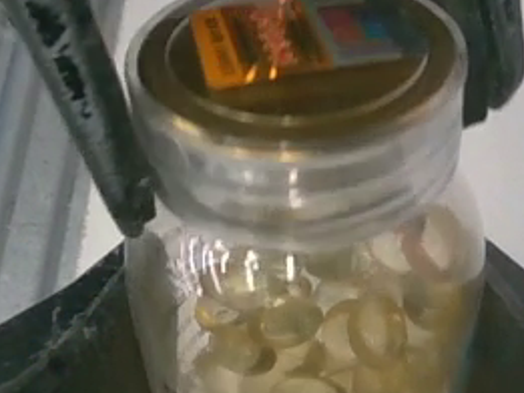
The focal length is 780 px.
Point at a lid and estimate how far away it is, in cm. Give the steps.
Position in the image: (298, 95)
Edge pixels: (135, 106), (458, 106)
Span in the image = 458 - 135 = 323 px
Actual span ~ 3.4 cm
Depth = focal length * actual span / span in the image = 780 * 3.4 / 323 = 8.2 cm
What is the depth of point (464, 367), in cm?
11.2
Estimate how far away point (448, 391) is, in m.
0.107
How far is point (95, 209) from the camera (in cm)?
38.5
